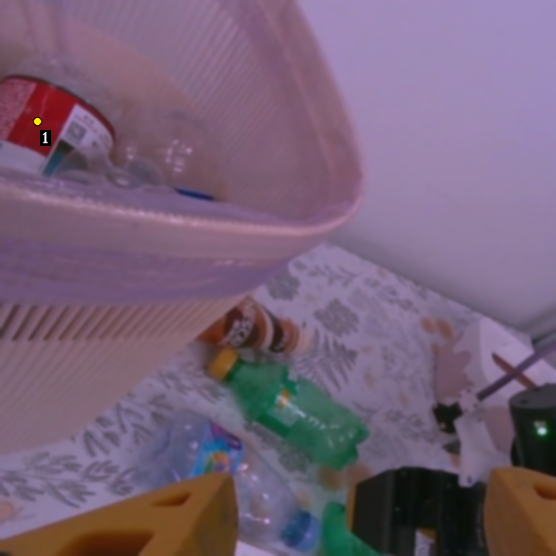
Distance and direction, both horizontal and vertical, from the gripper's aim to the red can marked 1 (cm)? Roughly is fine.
17 cm to the left, 4 cm up

